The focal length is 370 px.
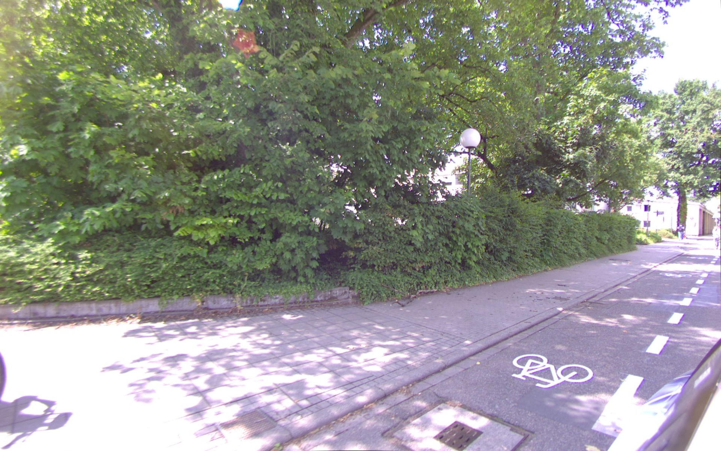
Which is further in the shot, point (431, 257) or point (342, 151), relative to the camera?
point (431, 257)

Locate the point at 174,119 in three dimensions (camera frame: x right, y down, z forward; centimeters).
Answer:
(-285, -153, 586)

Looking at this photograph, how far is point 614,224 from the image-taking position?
18.4 meters

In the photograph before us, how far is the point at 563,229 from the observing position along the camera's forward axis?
13.3 m

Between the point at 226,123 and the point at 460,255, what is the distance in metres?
5.67

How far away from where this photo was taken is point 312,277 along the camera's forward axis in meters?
6.35

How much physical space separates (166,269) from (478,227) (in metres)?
6.49

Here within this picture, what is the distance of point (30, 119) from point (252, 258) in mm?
3675

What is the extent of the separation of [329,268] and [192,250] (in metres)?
2.61

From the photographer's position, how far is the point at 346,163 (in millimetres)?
7549

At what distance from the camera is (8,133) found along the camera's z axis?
17.2 feet

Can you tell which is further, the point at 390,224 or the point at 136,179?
the point at 390,224

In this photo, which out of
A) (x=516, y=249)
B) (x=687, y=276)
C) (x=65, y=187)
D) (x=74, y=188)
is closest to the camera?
(x=65, y=187)

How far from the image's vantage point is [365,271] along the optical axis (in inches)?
270

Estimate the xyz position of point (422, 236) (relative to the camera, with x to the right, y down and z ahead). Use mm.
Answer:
(1393, 307, 7806)

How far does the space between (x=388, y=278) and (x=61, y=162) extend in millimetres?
5446

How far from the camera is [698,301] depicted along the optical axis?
24.4ft

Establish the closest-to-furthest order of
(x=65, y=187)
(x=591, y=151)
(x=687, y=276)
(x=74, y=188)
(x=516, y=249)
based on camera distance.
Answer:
(x=65, y=187)
(x=74, y=188)
(x=516, y=249)
(x=687, y=276)
(x=591, y=151)

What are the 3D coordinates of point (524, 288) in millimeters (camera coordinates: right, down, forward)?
(3807, 1463, 8409)

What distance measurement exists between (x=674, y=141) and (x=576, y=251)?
43.1m

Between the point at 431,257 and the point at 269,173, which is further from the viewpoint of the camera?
the point at 431,257

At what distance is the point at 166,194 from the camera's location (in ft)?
17.4

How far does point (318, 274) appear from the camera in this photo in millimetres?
6676
